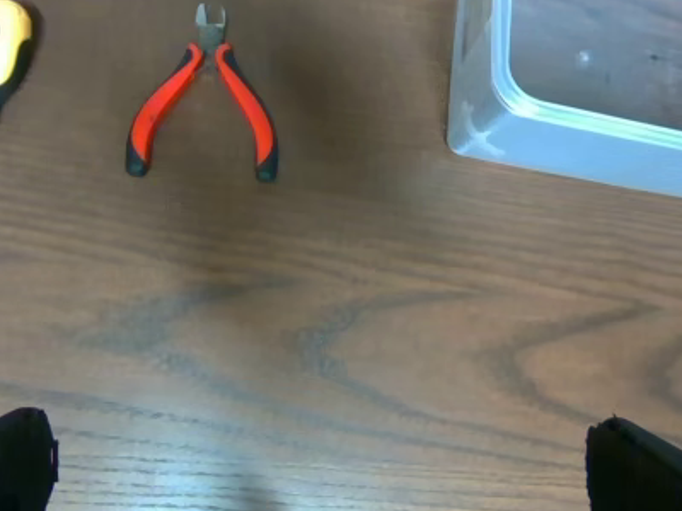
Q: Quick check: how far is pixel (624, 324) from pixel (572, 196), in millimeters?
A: 82 mm
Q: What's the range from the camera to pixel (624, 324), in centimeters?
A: 33.4 cm
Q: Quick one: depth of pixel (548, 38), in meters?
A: 0.350 m
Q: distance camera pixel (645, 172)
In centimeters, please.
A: 30.7 cm
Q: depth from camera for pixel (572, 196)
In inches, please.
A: 13.4 in
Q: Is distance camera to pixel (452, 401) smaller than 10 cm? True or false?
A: false
